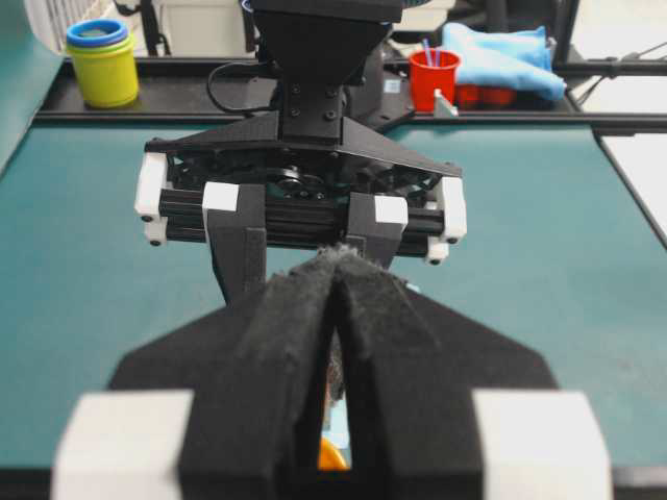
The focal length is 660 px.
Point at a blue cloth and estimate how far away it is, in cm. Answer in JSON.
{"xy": [500, 47], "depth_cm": 87.7}
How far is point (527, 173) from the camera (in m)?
0.69
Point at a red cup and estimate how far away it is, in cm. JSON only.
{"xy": [433, 78], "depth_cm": 77.6}
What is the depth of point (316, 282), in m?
0.10
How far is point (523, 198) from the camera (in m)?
0.65
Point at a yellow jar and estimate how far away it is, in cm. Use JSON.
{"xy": [100, 57], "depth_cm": 74.7}
